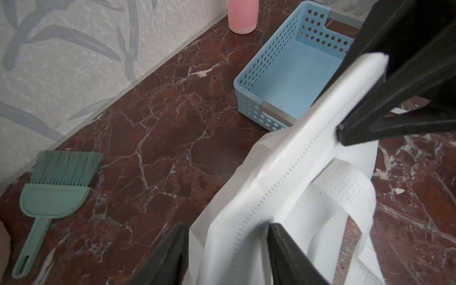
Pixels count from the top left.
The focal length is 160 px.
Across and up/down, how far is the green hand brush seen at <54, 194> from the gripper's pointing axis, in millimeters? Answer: Shift 313 millimeters left and 123 millimeters down.
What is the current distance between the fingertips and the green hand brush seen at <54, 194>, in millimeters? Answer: Looks like 371 millimeters.
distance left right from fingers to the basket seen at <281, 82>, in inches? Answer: 5.1 inches right.
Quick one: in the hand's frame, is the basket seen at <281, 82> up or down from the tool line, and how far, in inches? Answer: It's 1.3 inches up.
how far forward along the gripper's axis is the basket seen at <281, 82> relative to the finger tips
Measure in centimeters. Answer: It's 33.6 centimeters.
